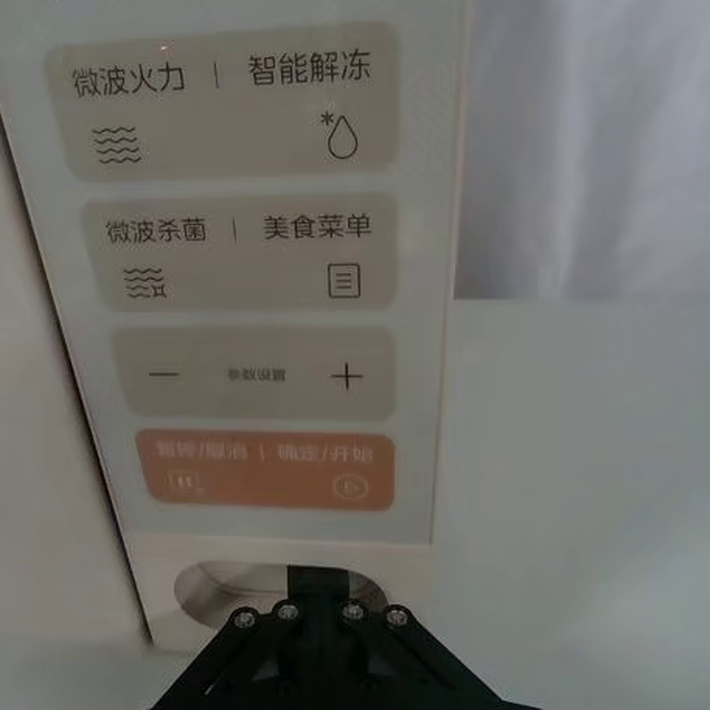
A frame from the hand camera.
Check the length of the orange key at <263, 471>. The true length of the orange key at <263, 471>, not its pixel size, is 0.058 m.
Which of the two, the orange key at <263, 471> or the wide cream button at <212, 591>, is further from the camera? Of the orange key at <263, 471> and the wide cream button at <212, 591>, the camera is farther from the wide cream button.
